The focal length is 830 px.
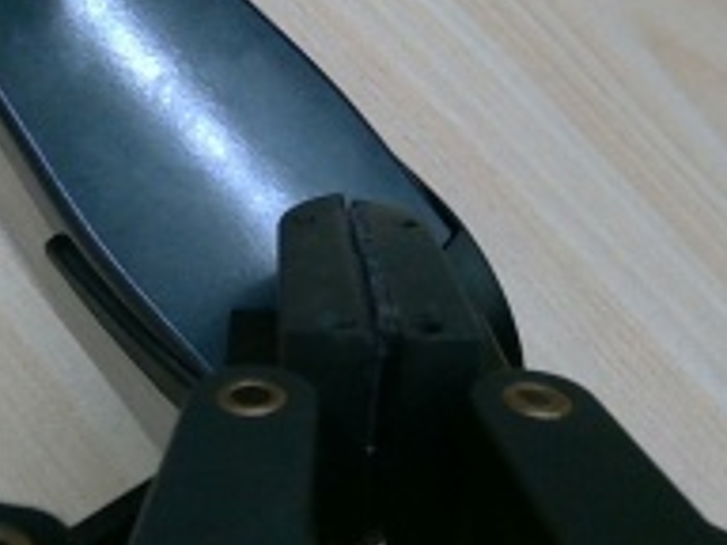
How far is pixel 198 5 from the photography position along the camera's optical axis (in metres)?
0.122

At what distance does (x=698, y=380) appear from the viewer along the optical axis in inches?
5.81

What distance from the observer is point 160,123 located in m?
0.113

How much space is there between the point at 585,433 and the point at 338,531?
0.025 m

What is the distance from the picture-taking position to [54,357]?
11.4cm

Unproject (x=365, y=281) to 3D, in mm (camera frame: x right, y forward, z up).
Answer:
(0, 83, -1)

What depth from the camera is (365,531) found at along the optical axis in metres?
0.080

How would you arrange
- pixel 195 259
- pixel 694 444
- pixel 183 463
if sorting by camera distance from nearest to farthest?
pixel 183 463
pixel 195 259
pixel 694 444

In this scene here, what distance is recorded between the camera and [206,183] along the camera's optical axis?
0.112 metres

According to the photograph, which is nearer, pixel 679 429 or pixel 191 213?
pixel 191 213

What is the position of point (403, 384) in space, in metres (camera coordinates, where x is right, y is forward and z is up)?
(0.003, 0.075, -0.010)

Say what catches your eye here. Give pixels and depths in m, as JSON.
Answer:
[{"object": "dark handle", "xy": [160, 85], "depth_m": 0.115}]

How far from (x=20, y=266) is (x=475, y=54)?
3.59 inches

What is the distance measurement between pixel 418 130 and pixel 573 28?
45mm

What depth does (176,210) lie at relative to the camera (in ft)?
0.357

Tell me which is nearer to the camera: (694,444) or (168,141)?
(168,141)

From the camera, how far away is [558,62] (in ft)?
0.534
